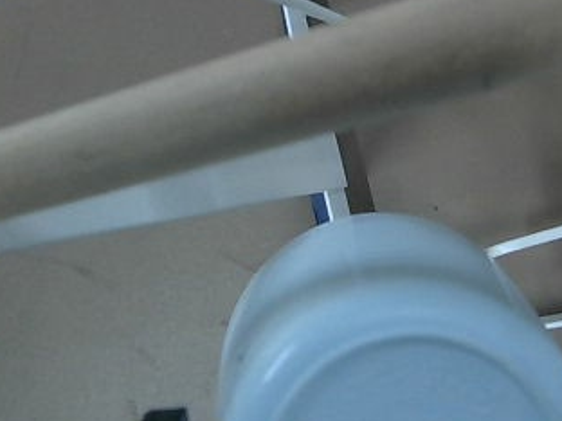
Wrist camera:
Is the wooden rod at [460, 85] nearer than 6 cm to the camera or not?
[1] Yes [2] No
2
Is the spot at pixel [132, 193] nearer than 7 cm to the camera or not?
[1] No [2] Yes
1
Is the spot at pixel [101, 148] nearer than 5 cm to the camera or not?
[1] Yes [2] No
2
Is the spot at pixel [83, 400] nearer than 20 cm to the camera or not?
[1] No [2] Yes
1
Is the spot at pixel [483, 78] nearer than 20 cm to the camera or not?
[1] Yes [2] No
1
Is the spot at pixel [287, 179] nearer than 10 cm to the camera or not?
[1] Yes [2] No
2
